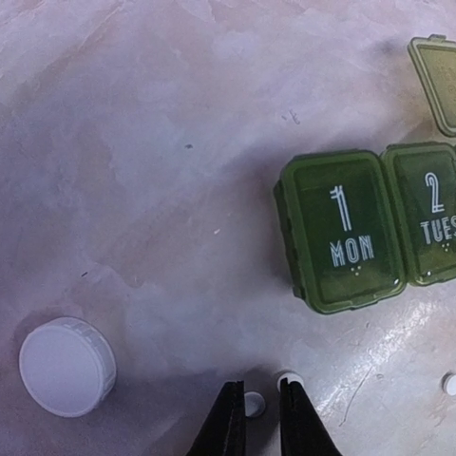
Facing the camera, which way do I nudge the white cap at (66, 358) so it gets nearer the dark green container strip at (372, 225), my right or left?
left
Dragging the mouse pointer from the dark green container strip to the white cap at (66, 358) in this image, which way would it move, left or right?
left
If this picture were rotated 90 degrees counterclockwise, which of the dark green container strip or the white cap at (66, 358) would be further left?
the dark green container strip
